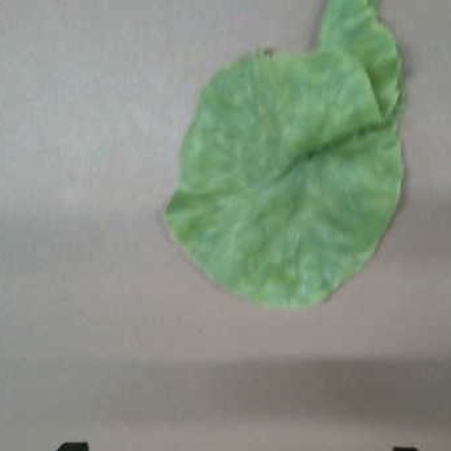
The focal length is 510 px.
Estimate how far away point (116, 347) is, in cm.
26.5
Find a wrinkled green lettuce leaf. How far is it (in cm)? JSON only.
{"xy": [282, 206], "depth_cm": 23.7}
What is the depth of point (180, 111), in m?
0.237
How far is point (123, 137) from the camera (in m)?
0.243
